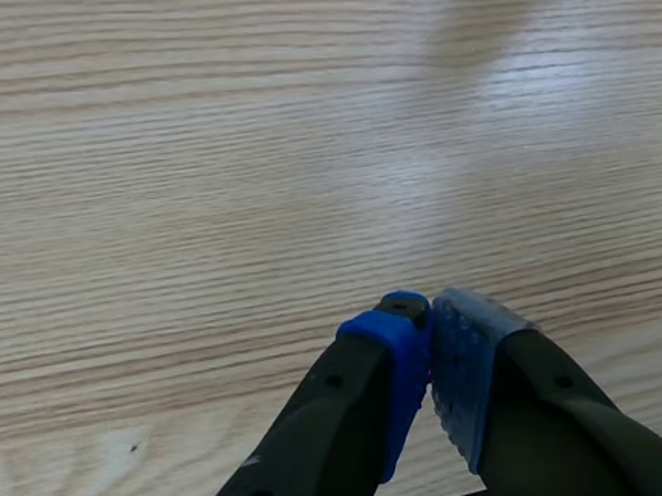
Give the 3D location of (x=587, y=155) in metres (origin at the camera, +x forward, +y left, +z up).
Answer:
(0.184, -0.080, 0.029)

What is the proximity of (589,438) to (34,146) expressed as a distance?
160 millimetres

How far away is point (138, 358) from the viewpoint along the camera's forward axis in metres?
0.160

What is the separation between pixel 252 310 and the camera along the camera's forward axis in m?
0.165

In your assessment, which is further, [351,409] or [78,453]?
[78,453]

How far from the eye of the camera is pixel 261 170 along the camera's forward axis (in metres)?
0.176

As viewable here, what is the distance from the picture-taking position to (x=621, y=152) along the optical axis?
0.606ft

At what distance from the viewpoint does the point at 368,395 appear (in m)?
0.092

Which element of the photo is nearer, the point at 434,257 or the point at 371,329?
the point at 371,329

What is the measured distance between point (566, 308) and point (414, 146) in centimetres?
6.6

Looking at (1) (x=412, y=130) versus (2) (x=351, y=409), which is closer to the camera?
(2) (x=351, y=409)

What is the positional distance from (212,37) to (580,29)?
0.384 ft

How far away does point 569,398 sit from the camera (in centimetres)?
8.3

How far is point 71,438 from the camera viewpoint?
0.153 metres

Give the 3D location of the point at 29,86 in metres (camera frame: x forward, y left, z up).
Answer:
(0.178, 0.084, 0.045)

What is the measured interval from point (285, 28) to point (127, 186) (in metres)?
0.067

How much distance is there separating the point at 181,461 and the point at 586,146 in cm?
14.9

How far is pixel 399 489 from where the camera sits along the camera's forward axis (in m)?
0.154

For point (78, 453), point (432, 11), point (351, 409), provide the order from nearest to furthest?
point (351, 409), point (78, 453), point (432, 11)

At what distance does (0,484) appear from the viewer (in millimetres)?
150

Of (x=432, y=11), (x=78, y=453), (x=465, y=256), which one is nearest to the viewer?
(x=78, y=453)

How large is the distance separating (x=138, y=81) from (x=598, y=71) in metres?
0.142

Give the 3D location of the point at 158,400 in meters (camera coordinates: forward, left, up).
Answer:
(0.157, 0.044, -0.039)
